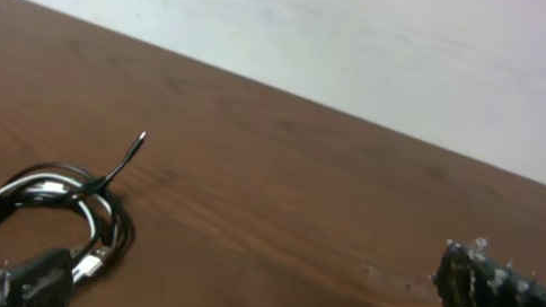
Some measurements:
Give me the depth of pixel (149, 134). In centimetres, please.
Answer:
45.2cm
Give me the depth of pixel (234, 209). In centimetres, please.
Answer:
38.7cm
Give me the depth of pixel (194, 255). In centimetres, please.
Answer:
33.0cm
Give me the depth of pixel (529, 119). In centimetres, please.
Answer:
54.2cm
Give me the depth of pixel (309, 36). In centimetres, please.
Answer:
57.4cm
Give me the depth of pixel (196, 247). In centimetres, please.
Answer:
33.7cm
